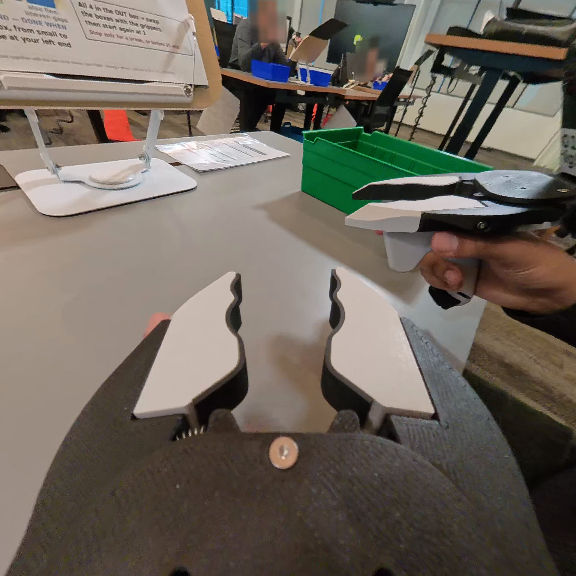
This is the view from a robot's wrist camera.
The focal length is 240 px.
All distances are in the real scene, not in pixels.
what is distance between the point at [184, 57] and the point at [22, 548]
46.4 cm.
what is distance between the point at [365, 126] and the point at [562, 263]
369.8 cm.
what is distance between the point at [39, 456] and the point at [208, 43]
49.9 cm.
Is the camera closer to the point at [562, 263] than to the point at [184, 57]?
Yes.
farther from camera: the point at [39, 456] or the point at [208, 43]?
The point at [208, 43].
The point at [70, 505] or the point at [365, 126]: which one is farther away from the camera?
The point at [365, 126].
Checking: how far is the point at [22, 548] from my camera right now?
4.1 cm.
